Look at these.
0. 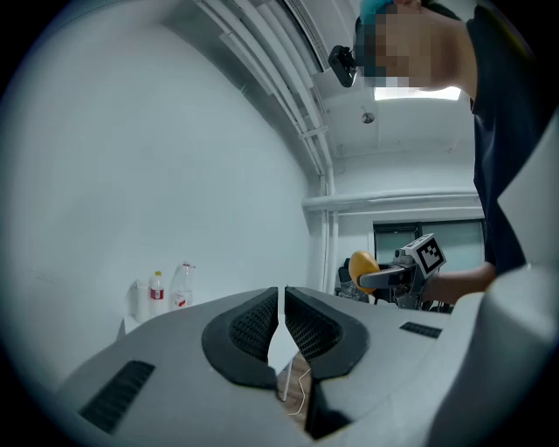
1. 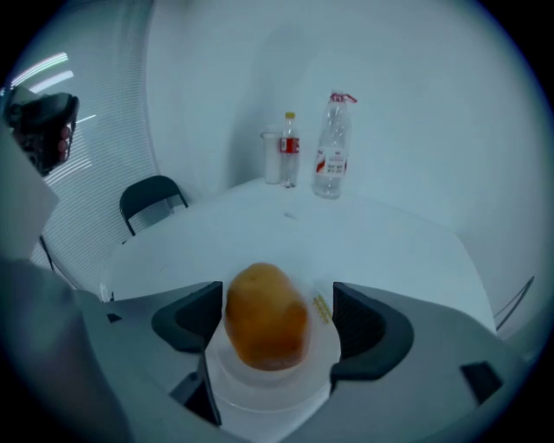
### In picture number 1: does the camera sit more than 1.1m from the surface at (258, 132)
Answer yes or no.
No

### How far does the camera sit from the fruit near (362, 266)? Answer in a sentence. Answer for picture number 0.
The depth of the fruit near (362, 266) is 0.25m.

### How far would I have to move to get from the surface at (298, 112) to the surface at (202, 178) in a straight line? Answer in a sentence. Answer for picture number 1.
The Euclidean distance from the surface at (298, 112) to the surface at (202, 178) measures 0.85m.

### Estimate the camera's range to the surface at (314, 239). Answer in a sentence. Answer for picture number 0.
Relative to the camera, the surface at (314, 239) sits at a depth of 2.48m.

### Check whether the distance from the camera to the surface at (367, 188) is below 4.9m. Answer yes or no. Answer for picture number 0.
Yes

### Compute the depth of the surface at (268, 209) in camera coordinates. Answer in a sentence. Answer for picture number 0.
The surface at (268, 209) appears at a camera distance of 1.42m.

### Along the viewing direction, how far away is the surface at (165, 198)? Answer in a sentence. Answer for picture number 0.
The surface at (165, 198) lies at roughly 0.58m from the camera.

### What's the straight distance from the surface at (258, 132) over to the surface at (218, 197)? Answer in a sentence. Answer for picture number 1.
The distance of the surface at (258, 132) from the surface at (218, 197) is about 0.34m.

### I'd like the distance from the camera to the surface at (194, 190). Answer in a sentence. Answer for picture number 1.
From where the picture was taken, the surface at (194, 190) is about 0.99m away.

